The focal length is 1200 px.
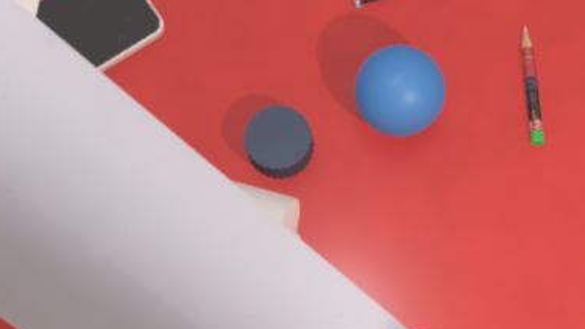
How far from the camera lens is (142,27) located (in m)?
0.934

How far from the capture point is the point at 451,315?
851 millimetres

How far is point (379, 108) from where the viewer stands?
847 millimetres

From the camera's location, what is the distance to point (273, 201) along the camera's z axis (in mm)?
749

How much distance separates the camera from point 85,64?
296 millimetres

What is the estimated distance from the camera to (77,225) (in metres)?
0.282

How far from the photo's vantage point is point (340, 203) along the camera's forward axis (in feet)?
2.901
